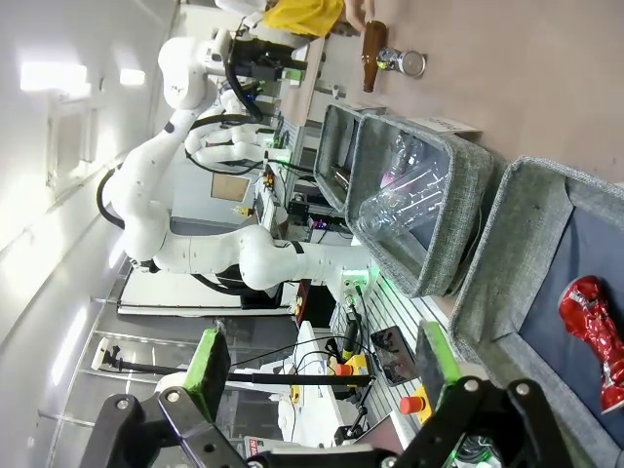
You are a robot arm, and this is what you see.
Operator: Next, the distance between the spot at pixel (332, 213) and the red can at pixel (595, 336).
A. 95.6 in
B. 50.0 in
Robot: A
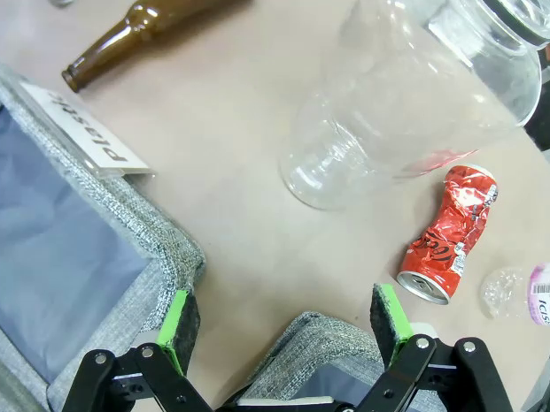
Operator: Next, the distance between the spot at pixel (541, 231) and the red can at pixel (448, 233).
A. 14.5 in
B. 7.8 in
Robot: B
